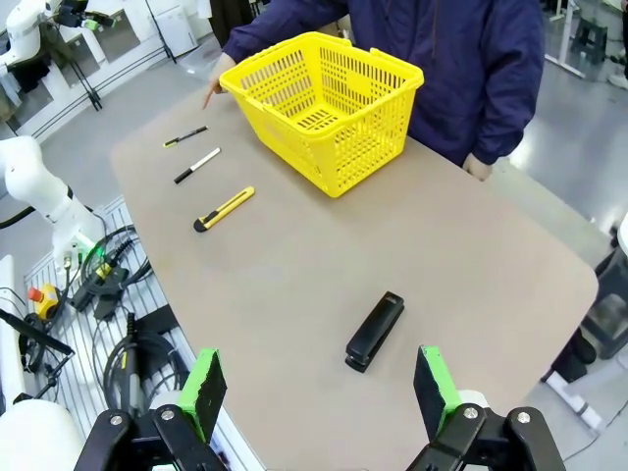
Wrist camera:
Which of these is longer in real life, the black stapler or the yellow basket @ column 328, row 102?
The yellow basket
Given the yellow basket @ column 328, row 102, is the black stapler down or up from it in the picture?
Down
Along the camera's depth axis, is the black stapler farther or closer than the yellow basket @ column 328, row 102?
Closer
